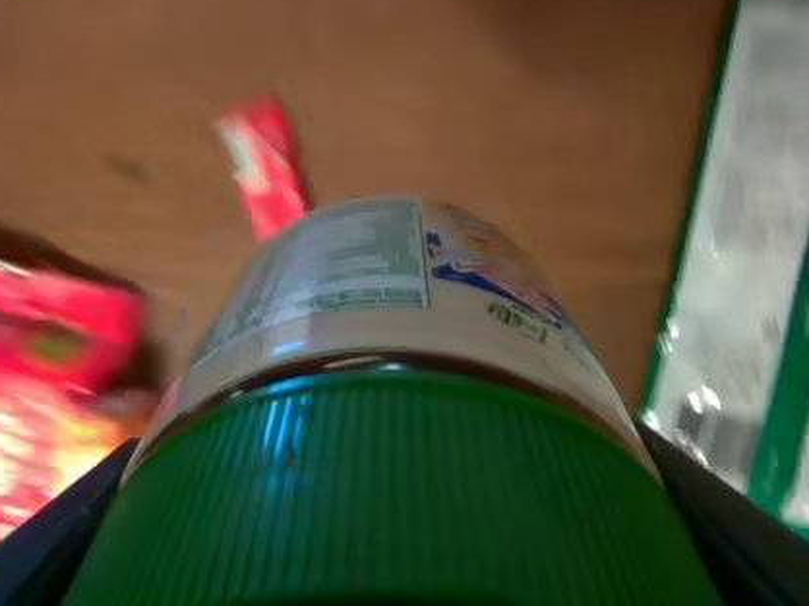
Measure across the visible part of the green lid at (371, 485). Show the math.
True size ≈ 5.6 cm
Edges: (124, 485), (659, 485)
Size in pixels = 659 − 124 = 535 px
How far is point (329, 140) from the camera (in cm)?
33.1
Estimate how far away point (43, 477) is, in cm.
32.9
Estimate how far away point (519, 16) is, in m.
0.316
